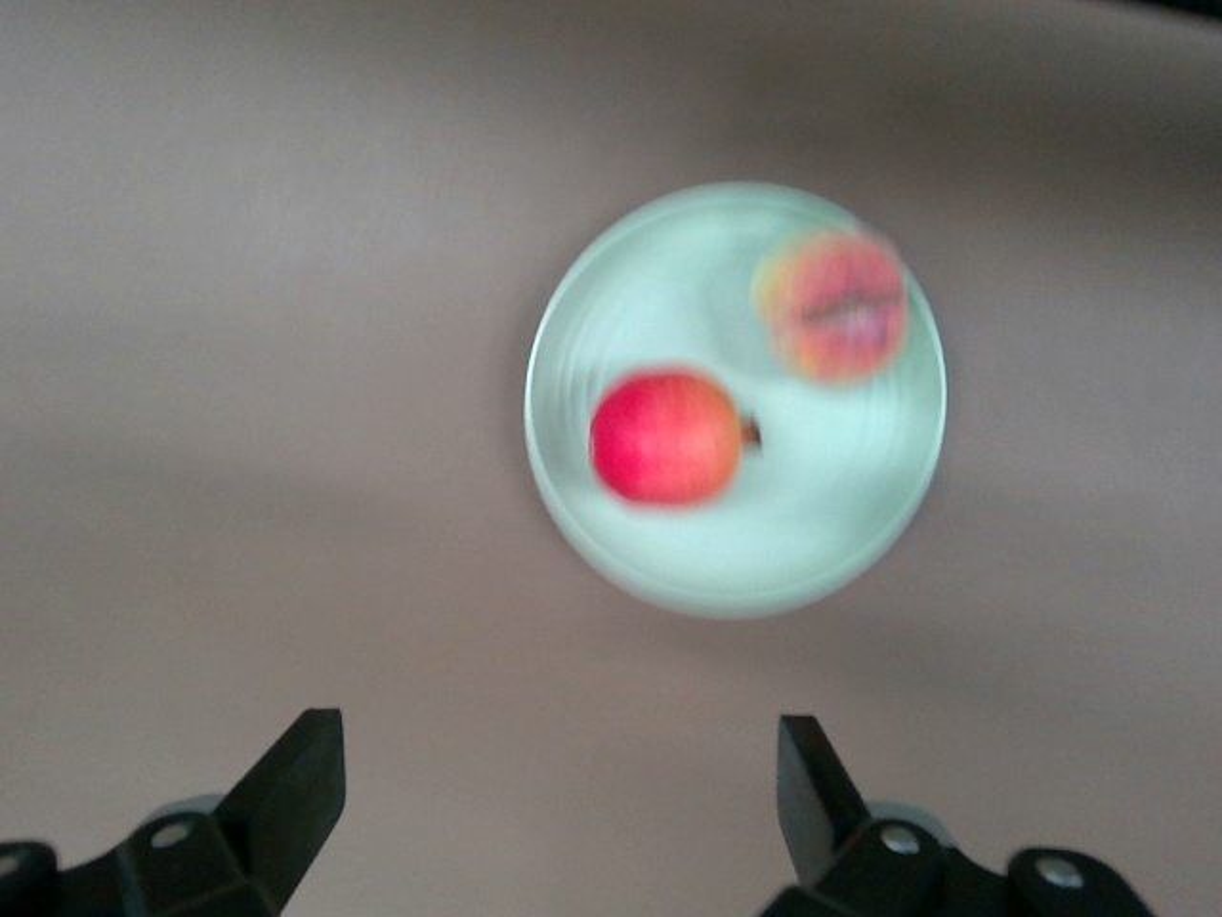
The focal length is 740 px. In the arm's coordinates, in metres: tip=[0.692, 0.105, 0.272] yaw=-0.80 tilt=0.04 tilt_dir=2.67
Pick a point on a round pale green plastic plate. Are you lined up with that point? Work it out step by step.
Round pale green plastic plate: pixel (631, 545)
Spot straight below the gripper: (611, 505)
Offset right in the image ≈ 0.011 m
Offset up in the image ≈ -0.023 m
Image right, in the arm's axes = (cos(yaw), sin(yaw)) = (cos(-0.80), sin(-0.80)) = (0.697, -0.717)
Image up, in the arm's axes = (-sin(yaw), cos(yaw)) = (0.717, 0.697)
Move = offset right · image right + offset up · image up = 0.011 · (0.697, -0.717) + (-0.023) · (0.717, 0.697) = (-0.009, -0.024) m
Goal = tip + move = (0.692, 0.105) + (-0.009, -0.024) = (0.683, 0.081) m
Length of the move = √((-0.009)² + (-0.024)²) = 0.026 m
Lined up (within 0.02 m)? 0.026 ≥ 0.02, so no
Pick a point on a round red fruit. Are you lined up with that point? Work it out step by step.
Round red fruit: pixel (663, 436)
Spot straight below the gripper: (611, 505)
Offset right in the image ≈ 0.028 m
Offset up in the image ≈ 0.045 m
Image right, in the arm's axes = (cos(yaw), sin(yaw)) = (cos(-0.80), sin(-0.80)) = (0.697, -0.717)
Image up, in the arm's axes = (-sin(yaw), cos(yaw)) = (0.717, 0.697)
Move = offset right · image right + offset up · image up = 0.028 · (0.697, -0.717) + 0.045 · (0.717, 0.697) = (0.052, 0.011) m
Goal = tip + move = (0.692, 0.105) + (0.052, 0.011) = (0.744, 0.116) m
Length of the move = √(0.052² + 0.011²) = 0.053 m
Lined up (within 0.02 m)? 0.053 ≥ 0.02, so no
